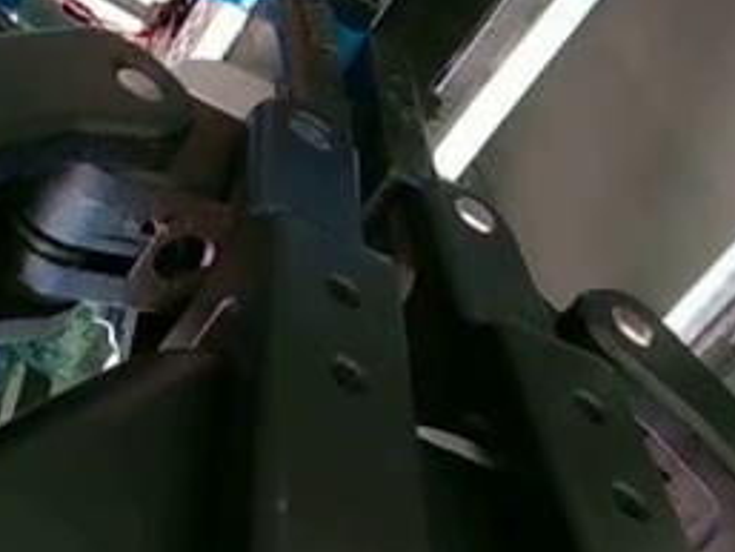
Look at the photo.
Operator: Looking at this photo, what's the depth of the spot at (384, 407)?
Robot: 9 cm
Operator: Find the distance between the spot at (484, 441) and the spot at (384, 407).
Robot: 2 cm
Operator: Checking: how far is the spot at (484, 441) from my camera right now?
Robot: 10 cm
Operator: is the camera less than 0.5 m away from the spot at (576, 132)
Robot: Yes
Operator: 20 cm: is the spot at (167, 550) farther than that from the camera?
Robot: No
